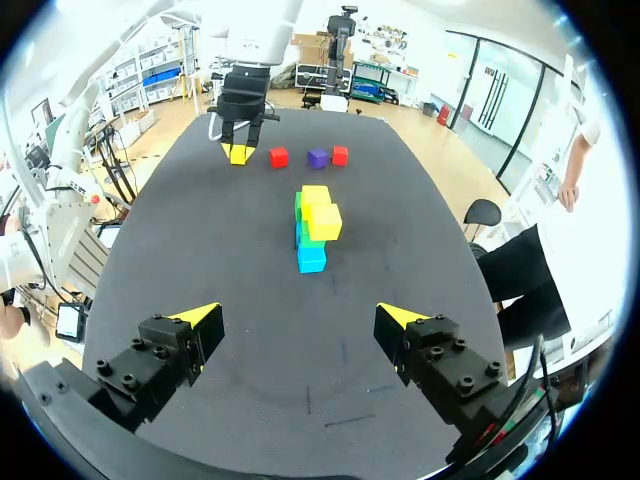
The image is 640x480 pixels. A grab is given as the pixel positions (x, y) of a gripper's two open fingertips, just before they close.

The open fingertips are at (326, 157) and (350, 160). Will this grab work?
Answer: Yes

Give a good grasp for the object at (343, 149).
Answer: [[327, 156], [351, 161]]

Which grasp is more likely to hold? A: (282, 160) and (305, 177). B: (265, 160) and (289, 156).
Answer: B

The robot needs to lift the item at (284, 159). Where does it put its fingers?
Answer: [[265, 162], [291, 158]]

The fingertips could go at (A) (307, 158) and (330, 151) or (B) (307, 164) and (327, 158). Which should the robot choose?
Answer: B

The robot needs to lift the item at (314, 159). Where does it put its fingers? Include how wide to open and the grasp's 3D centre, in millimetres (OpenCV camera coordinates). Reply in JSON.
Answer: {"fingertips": [[299, 158], [334, 167]], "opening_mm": 76, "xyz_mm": [21, -145, 421]}

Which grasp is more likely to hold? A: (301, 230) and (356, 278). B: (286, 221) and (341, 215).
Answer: B

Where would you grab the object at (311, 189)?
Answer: [[286, 219], [344, 218]]

